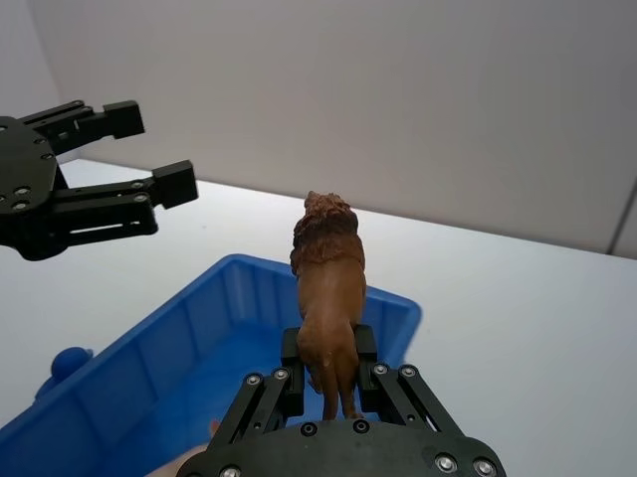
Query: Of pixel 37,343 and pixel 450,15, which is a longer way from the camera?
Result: pixel 450,15
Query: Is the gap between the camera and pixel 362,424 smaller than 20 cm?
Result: yes
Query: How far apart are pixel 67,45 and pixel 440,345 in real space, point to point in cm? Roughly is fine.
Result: 80 cm
